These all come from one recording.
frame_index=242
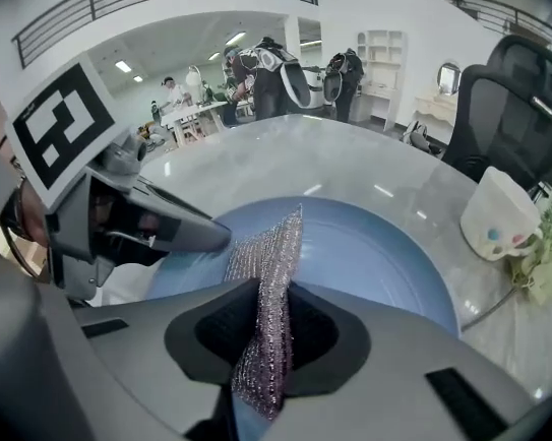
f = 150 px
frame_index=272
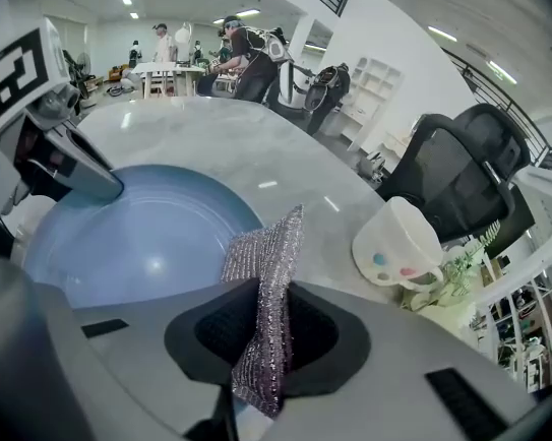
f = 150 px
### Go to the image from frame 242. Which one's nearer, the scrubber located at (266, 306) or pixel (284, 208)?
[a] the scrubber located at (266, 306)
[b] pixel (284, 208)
a

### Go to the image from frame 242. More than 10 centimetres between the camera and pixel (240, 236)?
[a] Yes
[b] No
a

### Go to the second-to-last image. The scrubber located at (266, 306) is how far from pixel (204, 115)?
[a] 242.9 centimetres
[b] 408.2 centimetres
a

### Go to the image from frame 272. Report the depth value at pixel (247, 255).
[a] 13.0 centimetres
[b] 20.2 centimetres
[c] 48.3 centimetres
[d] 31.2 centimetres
a

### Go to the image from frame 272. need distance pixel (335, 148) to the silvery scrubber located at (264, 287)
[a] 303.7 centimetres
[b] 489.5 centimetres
a

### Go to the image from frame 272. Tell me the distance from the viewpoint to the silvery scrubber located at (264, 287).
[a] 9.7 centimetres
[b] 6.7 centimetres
a

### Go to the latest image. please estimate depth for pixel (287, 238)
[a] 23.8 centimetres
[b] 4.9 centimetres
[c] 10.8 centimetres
c

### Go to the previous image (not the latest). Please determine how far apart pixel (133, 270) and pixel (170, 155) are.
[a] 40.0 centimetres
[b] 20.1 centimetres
a

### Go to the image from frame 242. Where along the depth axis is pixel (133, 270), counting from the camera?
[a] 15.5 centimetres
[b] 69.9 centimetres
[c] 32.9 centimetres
a

